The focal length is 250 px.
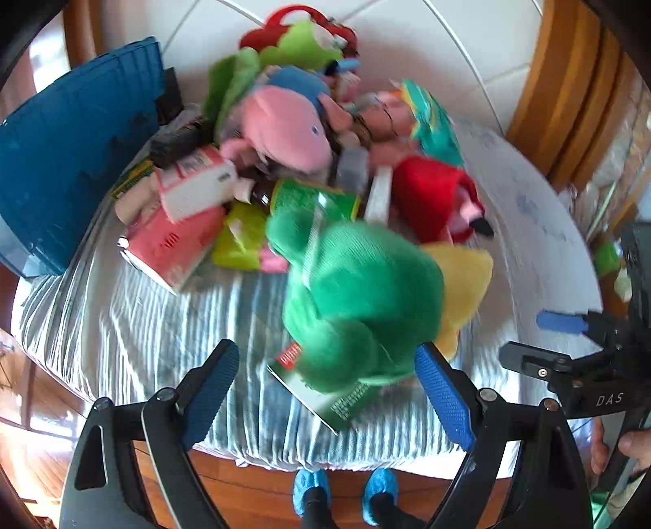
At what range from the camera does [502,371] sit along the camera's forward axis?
208 millimetres

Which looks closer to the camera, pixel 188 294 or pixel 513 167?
pixel 188 294

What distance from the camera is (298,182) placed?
0.245 metres

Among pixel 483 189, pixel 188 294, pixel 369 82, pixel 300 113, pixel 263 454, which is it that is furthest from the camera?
pixel 369 82

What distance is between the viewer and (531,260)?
0.964 ft

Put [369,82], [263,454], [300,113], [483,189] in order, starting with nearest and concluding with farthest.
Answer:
1. [263,454]
2. [300,113]
3. [483,189]
4. [369,82]

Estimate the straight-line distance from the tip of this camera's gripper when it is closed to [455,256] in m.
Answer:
0.130

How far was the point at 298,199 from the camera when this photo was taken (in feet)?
0.748

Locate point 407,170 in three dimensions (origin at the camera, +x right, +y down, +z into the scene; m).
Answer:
(0.100, -0.122, 0.266)

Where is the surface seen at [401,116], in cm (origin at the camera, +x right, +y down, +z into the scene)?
(10.4, -20.7, 27.2)

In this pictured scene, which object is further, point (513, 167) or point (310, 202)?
point (513, 167)

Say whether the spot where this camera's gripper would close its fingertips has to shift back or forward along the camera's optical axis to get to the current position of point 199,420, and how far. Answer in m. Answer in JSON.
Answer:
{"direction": "back", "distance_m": 0.062}

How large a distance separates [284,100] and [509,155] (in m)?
0.643

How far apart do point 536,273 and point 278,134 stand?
40.0 centimetres

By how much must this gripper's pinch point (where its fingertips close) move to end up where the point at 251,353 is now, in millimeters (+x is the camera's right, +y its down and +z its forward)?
(-67, 40, 91)

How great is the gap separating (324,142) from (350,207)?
0.100m

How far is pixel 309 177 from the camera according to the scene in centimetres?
25.4

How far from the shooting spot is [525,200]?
14.90 inches

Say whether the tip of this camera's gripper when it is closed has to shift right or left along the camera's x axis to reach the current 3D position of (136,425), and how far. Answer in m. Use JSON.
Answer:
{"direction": "left", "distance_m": 0.063}

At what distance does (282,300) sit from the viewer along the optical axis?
0.252 m

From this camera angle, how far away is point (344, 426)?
182 millimetres

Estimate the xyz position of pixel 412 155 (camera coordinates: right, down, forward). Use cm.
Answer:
(11.2, -14.8, 27.4)

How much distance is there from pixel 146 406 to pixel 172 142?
10.03 inches

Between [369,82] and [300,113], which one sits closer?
[300,113]

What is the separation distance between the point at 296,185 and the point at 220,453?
275 mm

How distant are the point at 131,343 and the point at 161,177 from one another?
0.629ft

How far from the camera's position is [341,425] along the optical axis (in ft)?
0.595
